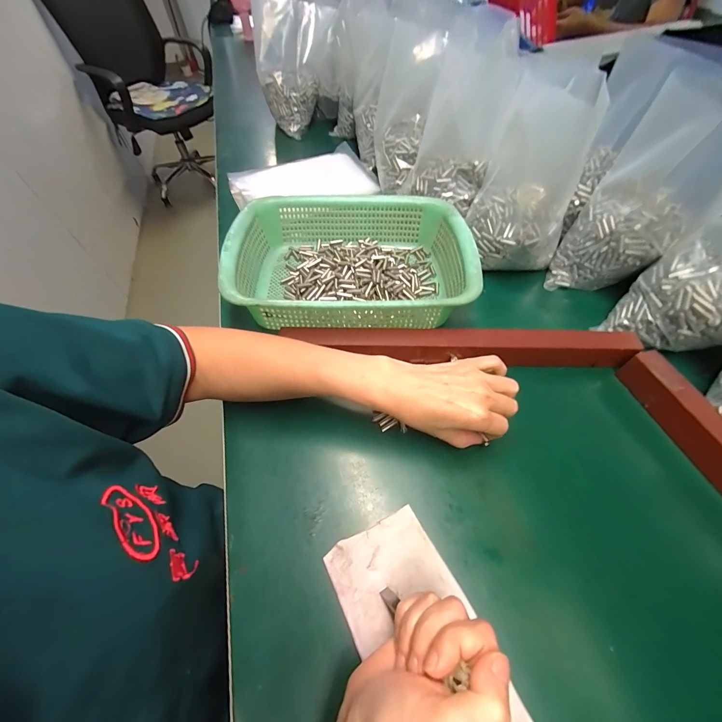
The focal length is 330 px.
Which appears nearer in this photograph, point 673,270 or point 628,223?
point 673,270

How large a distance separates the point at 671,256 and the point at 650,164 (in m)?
0.102

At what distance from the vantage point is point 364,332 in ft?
1.211

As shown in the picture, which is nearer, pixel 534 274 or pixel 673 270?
pixel 673 270

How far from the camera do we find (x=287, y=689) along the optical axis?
22.9 cm

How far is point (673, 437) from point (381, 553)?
12.44 inches

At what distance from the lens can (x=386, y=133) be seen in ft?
1.826

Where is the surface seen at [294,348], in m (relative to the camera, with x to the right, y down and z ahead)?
(-0.063, -0.012, 0.305)

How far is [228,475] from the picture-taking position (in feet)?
1.029

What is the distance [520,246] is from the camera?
41.4 cm

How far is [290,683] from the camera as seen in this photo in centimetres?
23.1

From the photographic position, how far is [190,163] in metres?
1.916

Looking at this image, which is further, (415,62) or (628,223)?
(415,62)

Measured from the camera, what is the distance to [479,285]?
351 millimetres

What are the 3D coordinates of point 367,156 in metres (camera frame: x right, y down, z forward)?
(0.013, -0.414, 0.657)

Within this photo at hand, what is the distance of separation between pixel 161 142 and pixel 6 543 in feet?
7.947

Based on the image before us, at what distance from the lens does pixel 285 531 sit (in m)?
0.285

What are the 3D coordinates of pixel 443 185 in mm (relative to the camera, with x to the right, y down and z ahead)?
(119, -255, 472)

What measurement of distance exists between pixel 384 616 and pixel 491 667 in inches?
4.27

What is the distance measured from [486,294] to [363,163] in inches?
15.81

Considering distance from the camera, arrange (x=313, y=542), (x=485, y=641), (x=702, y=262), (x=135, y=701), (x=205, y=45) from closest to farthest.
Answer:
(x=135, y=701) → (x=485, y=641) → (x=313, y=542) → (x=702, y=262) → (x=205, y=45)

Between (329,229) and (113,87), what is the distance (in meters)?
1.714

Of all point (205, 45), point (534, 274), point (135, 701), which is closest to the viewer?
point (135, 701)
